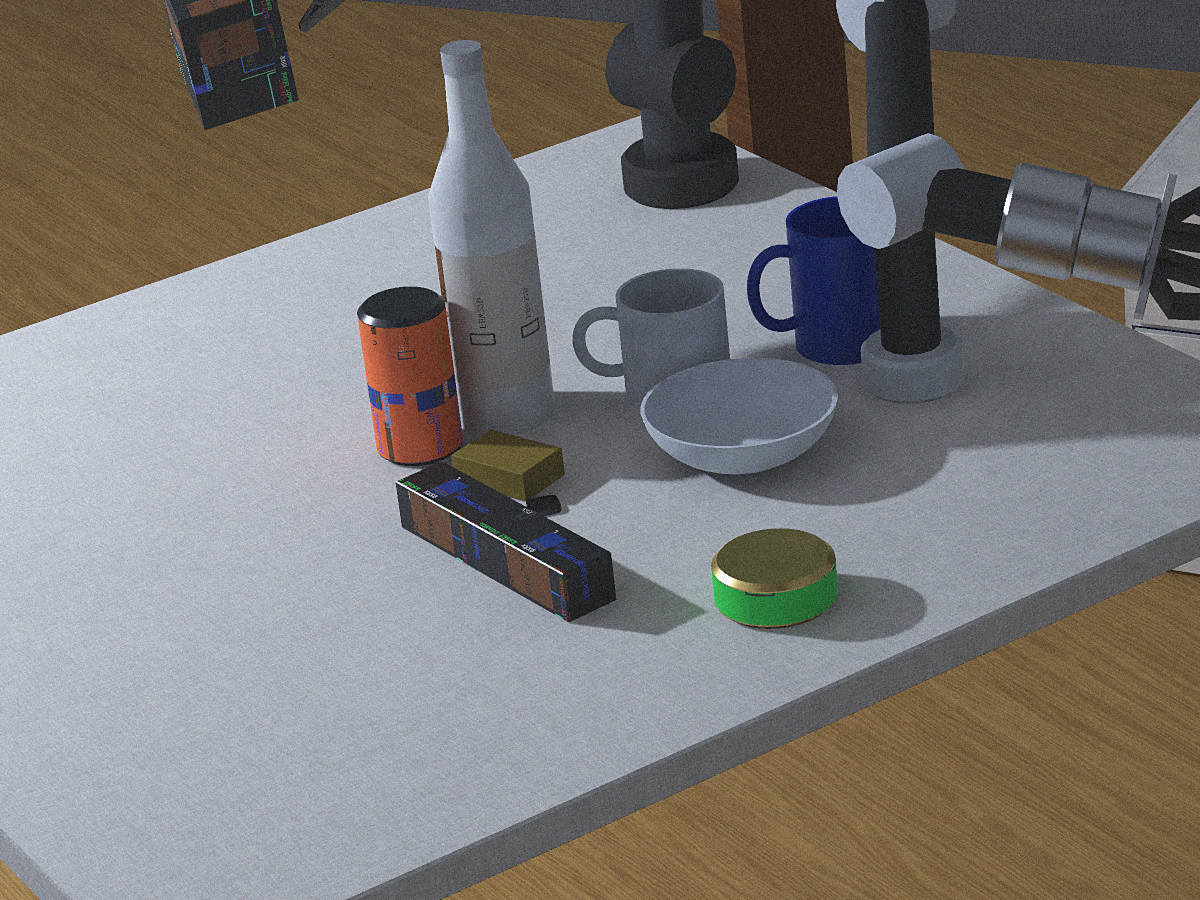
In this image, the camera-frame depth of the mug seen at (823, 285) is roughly 2.69 m.
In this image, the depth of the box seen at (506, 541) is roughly 2.44 m.
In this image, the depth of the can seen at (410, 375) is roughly 2.60 m.
